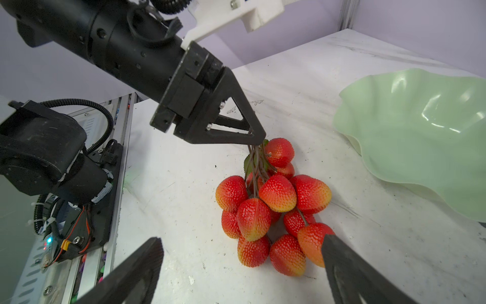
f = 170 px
Operator: How should the gripper move laterally to line up with the fruit bowl at (x=409, y=117): to the right or to the left?
Robot: right
Operator: For a robot that picked up the fruit bowl at (x=409, y=117), which way would it carry it to reach the glossy red plastic strawberry at (x=231, y=194), left or right in the frame?
Robot: left
Operator: Relative to where the glossy red plastic strawberry at (x=231, y=194) is, is the fruit bowl at (x=409, y=117) closer to the lens or farther from it?
Robot: farther
